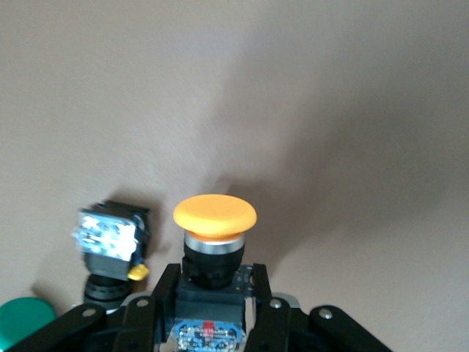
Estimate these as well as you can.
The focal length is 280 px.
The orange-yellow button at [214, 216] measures 1.4 inches across.
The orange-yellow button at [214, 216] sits 4.8 inches from the camera.
